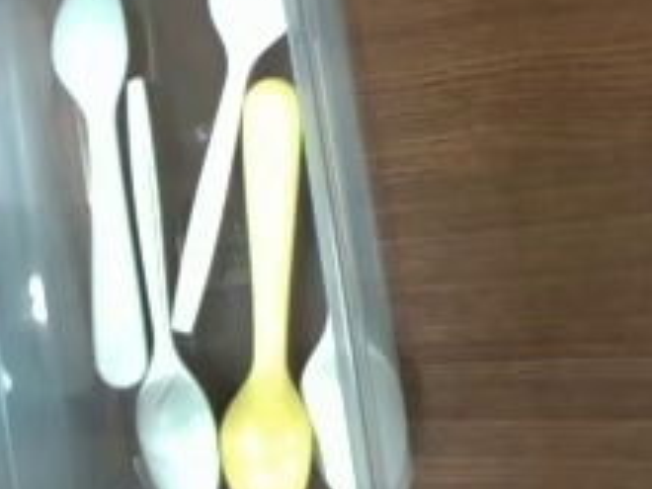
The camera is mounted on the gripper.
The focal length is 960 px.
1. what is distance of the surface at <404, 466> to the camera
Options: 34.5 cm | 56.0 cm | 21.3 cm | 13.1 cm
34.5 cm
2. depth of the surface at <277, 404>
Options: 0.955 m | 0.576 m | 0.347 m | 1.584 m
0.347 m
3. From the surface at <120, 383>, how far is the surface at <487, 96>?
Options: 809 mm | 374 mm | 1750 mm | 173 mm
173 mm
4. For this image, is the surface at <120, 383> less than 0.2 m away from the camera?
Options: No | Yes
No
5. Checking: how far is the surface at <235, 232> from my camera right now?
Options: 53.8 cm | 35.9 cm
35.9 cm
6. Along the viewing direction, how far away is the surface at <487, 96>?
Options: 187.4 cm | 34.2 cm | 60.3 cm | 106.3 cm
34.2 cm
